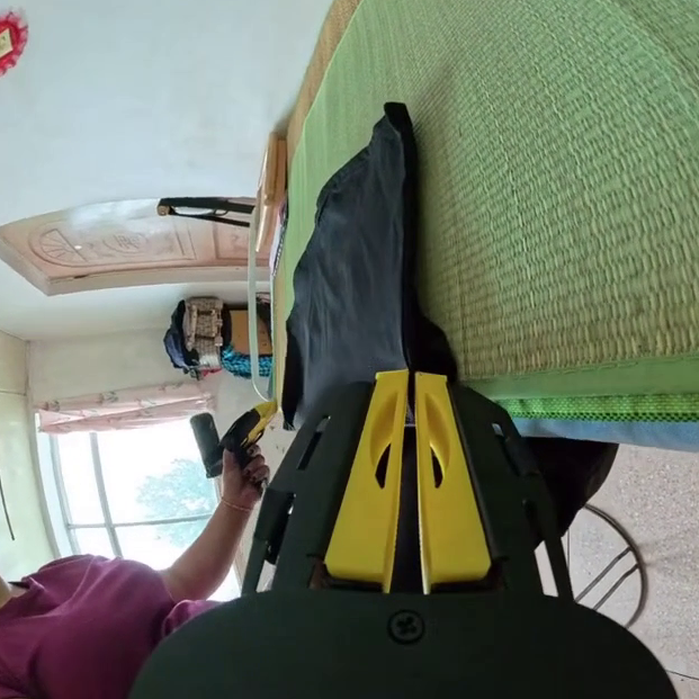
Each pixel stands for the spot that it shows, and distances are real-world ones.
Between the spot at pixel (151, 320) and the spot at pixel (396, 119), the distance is 4.09 m.
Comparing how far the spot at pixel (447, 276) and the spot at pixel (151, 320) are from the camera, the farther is the spot at pixel (151, 320).
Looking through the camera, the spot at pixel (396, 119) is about 0.28 m away.
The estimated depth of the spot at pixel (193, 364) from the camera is 3.03 m.
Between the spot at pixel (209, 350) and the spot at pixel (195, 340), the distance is 0.18 m.
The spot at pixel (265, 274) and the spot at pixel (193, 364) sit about 1.14 m from each other.
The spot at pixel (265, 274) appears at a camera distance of 2.95 m.
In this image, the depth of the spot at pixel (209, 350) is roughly 3.07 m.
